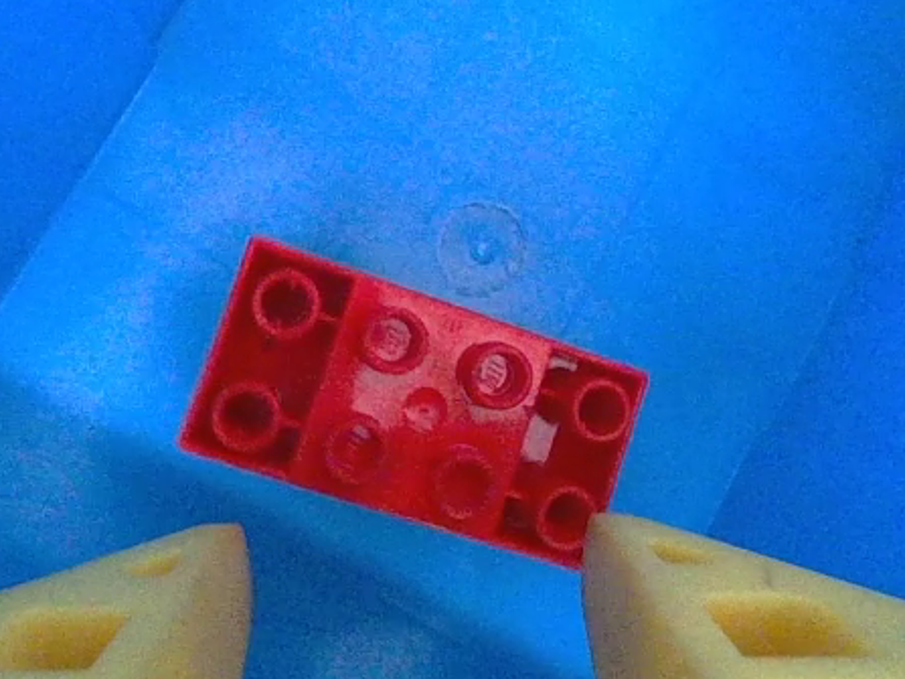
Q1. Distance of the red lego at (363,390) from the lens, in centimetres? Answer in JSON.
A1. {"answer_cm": 11.5}

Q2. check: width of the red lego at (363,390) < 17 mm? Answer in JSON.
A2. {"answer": false}

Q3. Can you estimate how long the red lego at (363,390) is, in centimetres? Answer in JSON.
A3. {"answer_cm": 6.3}

